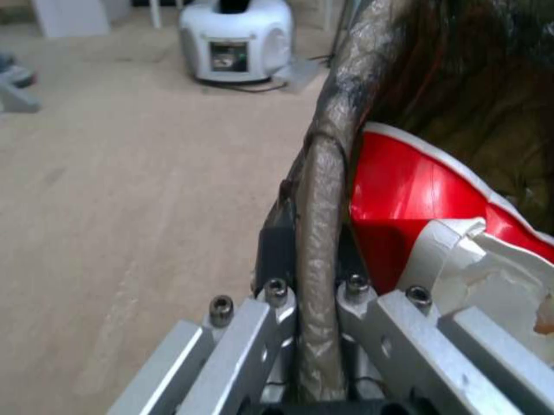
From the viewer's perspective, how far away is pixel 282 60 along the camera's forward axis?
4.117 ft

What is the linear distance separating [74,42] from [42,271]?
141.3 cm

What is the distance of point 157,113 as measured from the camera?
103.4 cm

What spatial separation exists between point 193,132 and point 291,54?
1.975 feet

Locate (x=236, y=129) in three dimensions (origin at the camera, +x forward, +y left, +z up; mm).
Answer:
(976, 141, 213)

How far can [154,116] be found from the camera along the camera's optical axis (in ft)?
3.348

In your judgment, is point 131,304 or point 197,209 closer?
point 131,304

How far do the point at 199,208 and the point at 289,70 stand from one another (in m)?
0.773

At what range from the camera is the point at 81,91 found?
1.148 metres

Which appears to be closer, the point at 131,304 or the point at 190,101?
the point at 131,304

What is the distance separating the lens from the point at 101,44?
1529 millimetres

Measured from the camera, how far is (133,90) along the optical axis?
1.161 metres

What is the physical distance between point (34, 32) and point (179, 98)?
1.238 meters

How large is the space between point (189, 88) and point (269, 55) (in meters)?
0.355

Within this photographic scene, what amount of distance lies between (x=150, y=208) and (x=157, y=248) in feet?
0.398

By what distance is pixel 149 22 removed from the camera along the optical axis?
1819mm

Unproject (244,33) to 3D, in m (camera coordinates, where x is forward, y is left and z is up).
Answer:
(1.119, 0.128, 0.535)

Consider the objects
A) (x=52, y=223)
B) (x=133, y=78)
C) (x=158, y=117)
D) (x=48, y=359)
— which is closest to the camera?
(x=48, y=359)

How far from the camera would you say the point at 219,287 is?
558 mm

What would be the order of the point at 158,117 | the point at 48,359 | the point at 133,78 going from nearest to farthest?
the point at 48,359
the point at 158,117
the point at 133,78

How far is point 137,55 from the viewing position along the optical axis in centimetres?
142.5

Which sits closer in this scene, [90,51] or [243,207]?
[243,207]

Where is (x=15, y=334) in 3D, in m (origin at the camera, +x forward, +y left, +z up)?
(0.489, 0.460, -0.162)
